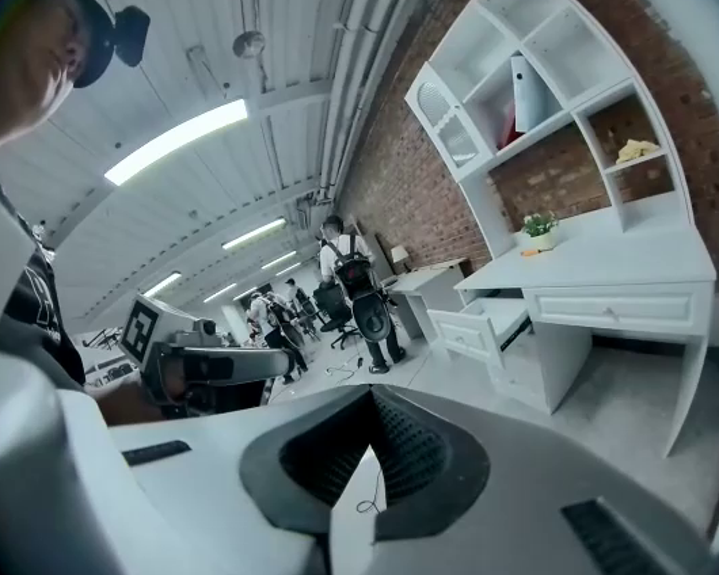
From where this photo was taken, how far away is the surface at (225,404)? around 0.19 meters
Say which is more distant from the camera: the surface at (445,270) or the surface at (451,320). the surface at (445,270)
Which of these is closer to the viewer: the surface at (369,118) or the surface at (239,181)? the surface at (369,118)
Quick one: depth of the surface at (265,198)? around 3.17 meters
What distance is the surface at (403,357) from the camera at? around 2.15 meters
